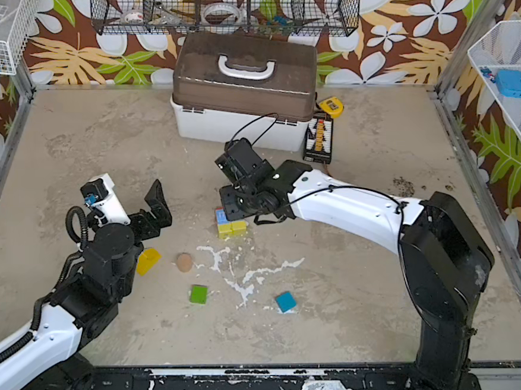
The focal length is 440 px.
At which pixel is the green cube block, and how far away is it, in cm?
(198, 293), 86.8 cm
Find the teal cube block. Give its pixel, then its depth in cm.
(286, 301), 85.9 cm
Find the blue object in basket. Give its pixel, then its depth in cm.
(513, 83), 87.0 cm
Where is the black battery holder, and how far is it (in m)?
(319, 136), 1.103 m
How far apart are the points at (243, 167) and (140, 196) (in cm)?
38.9
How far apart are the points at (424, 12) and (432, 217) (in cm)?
72.3
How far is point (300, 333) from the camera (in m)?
0.832
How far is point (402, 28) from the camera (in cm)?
112.0
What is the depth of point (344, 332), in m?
0.825
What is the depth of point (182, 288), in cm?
88.1
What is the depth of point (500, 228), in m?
1.013
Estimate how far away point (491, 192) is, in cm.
107.3
